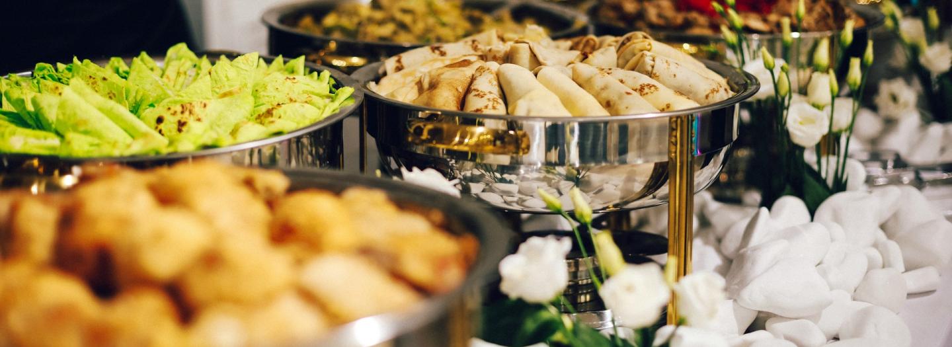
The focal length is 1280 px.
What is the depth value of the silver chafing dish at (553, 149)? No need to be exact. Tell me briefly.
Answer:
About 1.2 m.
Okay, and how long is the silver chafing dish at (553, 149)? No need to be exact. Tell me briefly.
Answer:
Around 0.3 m long.
